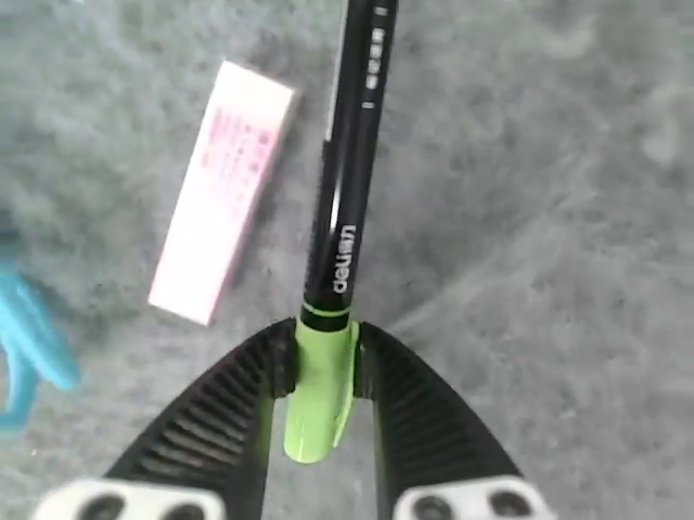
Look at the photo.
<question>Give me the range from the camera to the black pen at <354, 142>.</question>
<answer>10 centimetres</answer>
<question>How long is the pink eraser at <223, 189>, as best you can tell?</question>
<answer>6 centimetres</answer>
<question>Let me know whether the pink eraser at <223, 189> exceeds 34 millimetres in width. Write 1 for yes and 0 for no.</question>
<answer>0</answer>
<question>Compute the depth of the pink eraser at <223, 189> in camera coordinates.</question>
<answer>11 centimetres</answer>
